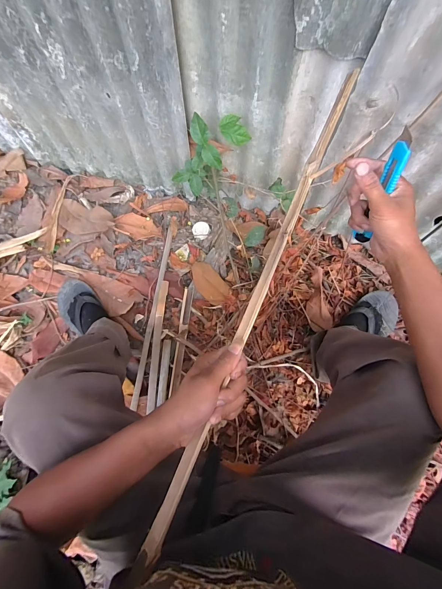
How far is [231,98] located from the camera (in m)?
0.616

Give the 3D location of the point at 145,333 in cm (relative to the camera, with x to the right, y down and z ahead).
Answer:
(-21.4, 10.5, 82.7)

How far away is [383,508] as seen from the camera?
1.280 ft

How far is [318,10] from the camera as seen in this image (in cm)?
42.7

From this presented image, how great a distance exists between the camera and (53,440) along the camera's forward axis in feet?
1.280

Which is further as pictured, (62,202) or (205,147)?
(62,202)

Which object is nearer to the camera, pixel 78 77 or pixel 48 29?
pixel 48 29

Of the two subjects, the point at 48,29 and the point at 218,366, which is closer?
the point at 218,366

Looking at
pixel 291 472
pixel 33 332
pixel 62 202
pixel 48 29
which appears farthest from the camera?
pixel 62 202

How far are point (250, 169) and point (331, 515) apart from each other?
76.8 centimetres

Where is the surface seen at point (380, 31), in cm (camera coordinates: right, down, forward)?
(25.9, -43.0, 42.9)

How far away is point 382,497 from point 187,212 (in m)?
0.837

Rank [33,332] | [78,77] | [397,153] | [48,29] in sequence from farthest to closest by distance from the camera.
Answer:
[33,332], [78,77], [48,29], [397,153]

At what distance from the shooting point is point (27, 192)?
0.991 meters

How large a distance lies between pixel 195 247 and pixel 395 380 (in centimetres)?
66.3

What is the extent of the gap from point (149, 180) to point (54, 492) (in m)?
0.847

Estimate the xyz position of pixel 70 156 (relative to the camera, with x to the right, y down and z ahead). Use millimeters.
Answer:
(-513, -474, 946)

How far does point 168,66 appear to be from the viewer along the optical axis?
1.773 feet

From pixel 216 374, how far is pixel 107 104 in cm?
73.4

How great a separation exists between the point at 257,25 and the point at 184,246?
1.897 ft

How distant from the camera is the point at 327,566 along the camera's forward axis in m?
0.322

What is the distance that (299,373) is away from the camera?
810 millimetres

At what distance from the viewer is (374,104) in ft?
1.693
